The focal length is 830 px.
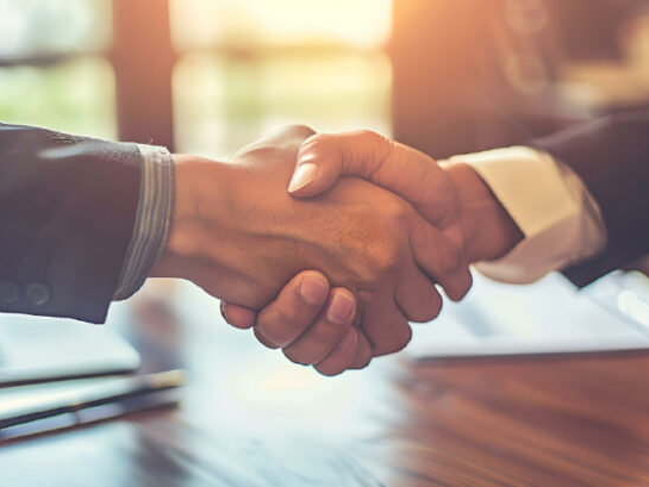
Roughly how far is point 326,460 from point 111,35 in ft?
9.94

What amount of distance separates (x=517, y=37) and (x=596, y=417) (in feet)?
10.4

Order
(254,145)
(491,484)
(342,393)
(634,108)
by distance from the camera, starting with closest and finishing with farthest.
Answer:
1. (491,484)
2. (342,393)
3. (254,145)
4. (634,108)

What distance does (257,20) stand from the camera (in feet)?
11.6

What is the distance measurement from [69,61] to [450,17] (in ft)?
5.21

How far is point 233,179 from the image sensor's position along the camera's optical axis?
83 cm

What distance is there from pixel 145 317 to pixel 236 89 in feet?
8.82

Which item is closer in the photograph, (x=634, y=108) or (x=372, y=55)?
(x=634, y=108)

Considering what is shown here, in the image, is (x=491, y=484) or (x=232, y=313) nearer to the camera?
(x=491, y=484)

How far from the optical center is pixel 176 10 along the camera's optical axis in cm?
340

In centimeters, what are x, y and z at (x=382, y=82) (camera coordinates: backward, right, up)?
(-373, 26, 72)

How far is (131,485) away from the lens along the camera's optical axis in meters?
0.55

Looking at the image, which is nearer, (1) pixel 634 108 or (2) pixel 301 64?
(1) pixel 634 108

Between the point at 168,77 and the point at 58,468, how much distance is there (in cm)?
297

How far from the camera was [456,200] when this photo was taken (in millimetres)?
966

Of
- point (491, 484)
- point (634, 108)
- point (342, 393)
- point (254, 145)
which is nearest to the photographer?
point (491, 484)

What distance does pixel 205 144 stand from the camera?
3624 millimetres

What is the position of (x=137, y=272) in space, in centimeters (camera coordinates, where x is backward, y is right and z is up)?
(-76, -17, -3)

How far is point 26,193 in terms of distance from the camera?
70 cm

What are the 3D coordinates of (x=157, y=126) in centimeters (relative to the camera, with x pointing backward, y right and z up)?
(-344, -68, 48)

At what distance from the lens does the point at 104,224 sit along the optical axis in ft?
2.37

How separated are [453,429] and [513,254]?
1.35 feet

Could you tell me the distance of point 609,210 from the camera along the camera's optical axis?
1.01 m
